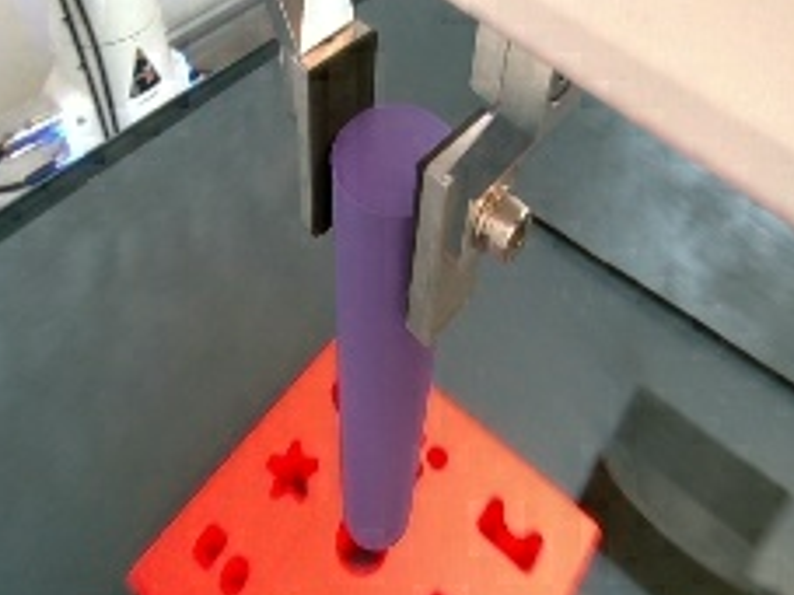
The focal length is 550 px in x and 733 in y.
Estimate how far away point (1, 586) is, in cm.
35.7
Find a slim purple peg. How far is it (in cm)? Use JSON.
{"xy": [383, 369], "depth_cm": 15.9}
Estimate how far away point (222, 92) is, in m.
0.447
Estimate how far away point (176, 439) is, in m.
0.421
